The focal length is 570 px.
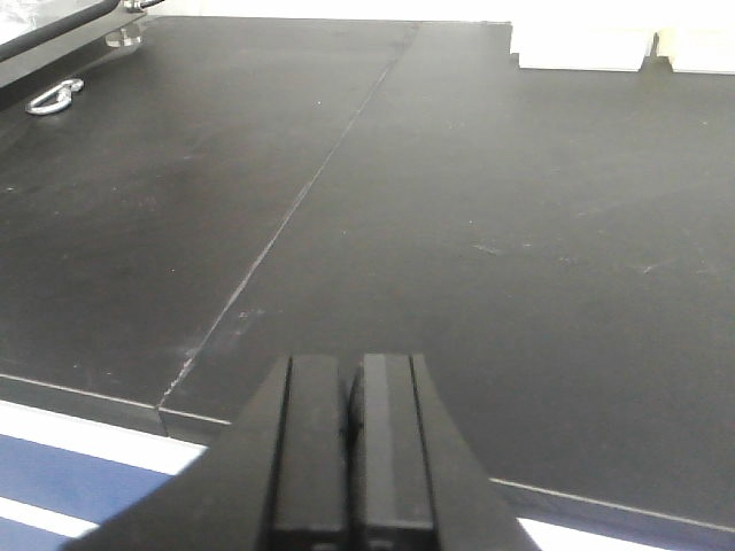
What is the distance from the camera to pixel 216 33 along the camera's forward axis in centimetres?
90.6

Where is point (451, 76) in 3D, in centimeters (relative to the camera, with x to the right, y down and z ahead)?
(11.4, -20.3, 66.6)

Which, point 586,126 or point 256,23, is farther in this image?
point 256,23

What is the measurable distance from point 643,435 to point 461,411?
8.2 centimetres

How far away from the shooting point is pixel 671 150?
1.572 feet

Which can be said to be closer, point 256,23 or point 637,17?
point 637,17

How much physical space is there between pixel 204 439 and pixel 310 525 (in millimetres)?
244

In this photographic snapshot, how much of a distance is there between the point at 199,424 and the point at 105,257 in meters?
0.175

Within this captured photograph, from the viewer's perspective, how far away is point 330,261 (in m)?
0.386

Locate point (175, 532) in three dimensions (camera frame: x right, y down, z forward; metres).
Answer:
(-0.020, 0.031, 0.064)

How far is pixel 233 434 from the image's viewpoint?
0.087 m

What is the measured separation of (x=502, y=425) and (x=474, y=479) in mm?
208

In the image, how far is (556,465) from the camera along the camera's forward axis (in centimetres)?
25.2

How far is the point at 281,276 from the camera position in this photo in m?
0.376

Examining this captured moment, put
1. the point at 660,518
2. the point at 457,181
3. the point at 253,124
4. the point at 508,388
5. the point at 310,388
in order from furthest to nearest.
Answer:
1. the point at 253,124
2. the point at 457,181
3. the point at 508,388
4. the point at 660,518
5. the point at 310,388

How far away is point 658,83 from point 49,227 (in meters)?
0.597

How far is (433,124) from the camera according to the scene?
0.556 meters

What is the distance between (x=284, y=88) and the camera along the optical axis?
0.671 metres

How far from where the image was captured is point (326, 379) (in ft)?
0.342

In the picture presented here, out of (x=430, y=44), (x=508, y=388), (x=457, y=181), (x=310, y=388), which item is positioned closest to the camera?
(x=310, y=388)

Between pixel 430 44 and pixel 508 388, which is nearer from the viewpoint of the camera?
pixel 508 388

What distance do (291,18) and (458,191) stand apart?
63.6 centimetres

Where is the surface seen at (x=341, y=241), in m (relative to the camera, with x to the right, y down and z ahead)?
(-0.009, -0.006, 0.404)
